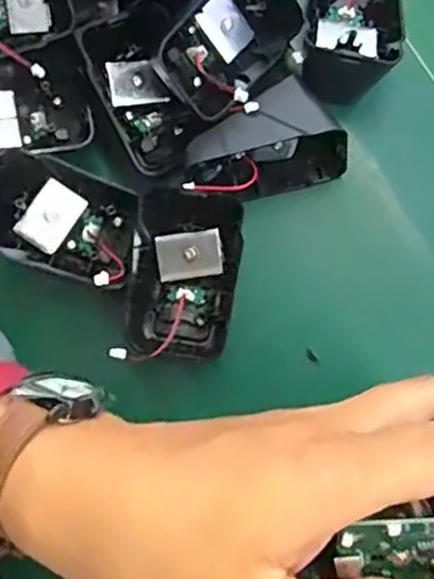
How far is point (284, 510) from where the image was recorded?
0.607ft

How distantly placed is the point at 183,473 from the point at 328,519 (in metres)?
0.043

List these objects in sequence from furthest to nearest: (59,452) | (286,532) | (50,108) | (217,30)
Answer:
1. (50,108)
2. (217,30)
3. (59,452)
4. (286,532)

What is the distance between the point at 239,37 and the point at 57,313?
0.161m

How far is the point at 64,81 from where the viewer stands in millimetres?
295

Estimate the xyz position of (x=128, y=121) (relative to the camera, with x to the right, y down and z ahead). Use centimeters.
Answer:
(-4.1, -7.8, 29.6)

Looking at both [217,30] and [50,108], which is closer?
[217,30]

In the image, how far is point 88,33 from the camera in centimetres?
26.9

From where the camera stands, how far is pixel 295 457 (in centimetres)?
19.1

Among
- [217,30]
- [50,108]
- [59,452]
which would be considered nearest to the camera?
[59,452]

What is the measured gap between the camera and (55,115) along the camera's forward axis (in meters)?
0.305

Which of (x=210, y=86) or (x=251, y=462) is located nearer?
(x=251, y=462)

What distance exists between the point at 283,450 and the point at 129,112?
173 millimetres

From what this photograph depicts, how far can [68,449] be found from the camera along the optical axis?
0.691 ft

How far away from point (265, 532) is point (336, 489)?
22 mm

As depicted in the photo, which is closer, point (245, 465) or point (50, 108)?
point (245, 465)

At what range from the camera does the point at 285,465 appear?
0.622ft

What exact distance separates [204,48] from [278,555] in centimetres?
19.6

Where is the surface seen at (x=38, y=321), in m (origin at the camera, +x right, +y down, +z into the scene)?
(-0.088, 0.015, 0.333)

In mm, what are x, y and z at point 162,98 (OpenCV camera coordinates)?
(-25, -89, 294)

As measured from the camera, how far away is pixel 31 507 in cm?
20.0

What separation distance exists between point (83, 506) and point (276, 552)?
56 mm

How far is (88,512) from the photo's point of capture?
0.195 metres
